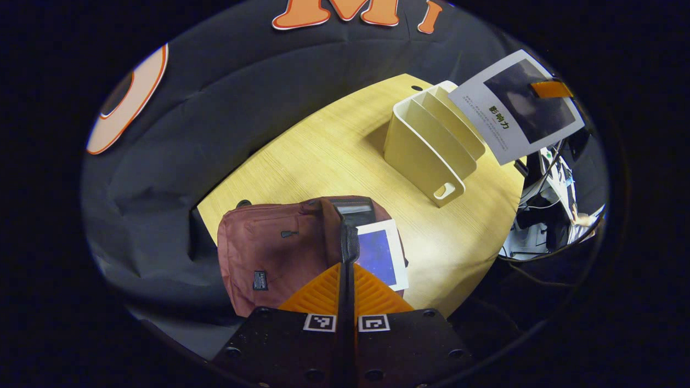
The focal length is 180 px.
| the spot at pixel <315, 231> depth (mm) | 365 |
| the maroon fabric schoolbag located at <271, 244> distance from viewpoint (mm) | 349 |
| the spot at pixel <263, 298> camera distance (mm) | 288 |
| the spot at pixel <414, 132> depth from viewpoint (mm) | 322 |
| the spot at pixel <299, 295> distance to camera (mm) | 89 |
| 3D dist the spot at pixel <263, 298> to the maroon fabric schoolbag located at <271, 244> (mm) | 149 |
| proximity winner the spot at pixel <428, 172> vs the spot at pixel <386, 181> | spot at pixel <428, 172> |
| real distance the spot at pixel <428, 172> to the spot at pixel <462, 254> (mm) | 293 |
